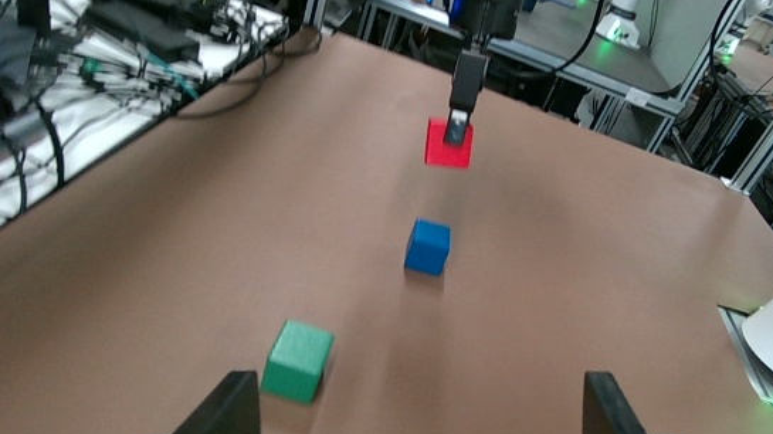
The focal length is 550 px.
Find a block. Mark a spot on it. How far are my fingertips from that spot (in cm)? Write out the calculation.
Where the fingertips would meet: at (423, 382), depth ≈ 16.4 cm
Block: at (298, 356), depth ≈ 50.1 cm
Ahead = object depth - fingertip depth = 50.1 - 16.4 = 33.7 cm
Right of the fingertips ≈ -13.6 cm
Down from the fingertips ≈ 10.4 cm
Total distance = sqrt(ahead^2 + right^2 + down^2) = sqrt(33.7^2 + (-13.6)^2 + 10.4^2) = 37.8 cm
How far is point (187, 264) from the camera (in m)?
0.609
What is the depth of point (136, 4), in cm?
103.1
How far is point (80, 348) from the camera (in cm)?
48.5
